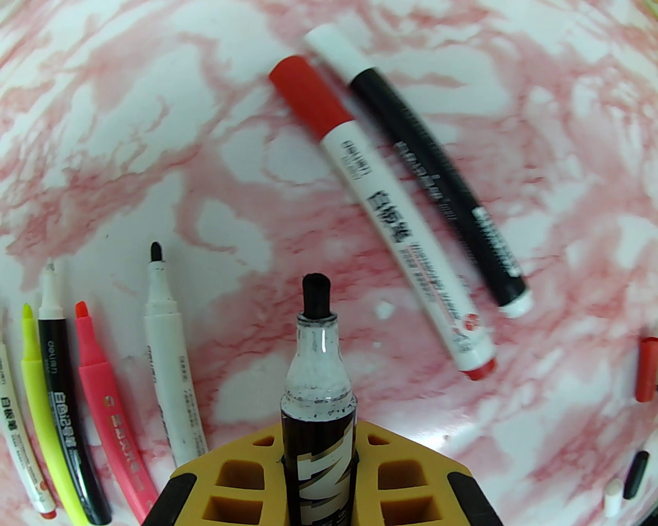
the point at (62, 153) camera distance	5.0in.
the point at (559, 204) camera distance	5.2in.
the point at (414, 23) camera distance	5.4in.
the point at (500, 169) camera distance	5.2in.
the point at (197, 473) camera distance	2.5in.
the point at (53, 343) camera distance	4.3in.
